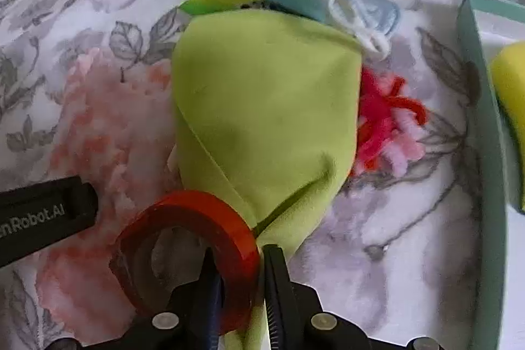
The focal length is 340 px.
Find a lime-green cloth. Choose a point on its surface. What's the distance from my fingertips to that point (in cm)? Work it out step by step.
Where the fingertips would meet: pixel (242, 260), depth ≈ 12.9 cm
Lime-green cloth: pixel (265, 85), depth ≈ 12.4 cm
Forward = object depth − fingertip depth = 12.4 − 12.9 = -0.5 cm
Right of the fingertips ≈ 0.9 cm
Down from the fingertips ≈ -6.8 cm
Straight-line distance = √(forward² + right² + down²) = √((-0.5)² + 0.9² + (-6.8)²) = 6.9 cm
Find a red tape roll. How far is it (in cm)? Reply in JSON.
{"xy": [195, 211], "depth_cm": 10.5}
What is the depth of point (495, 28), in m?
0.16
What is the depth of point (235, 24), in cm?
13.1
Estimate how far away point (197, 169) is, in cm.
12.6
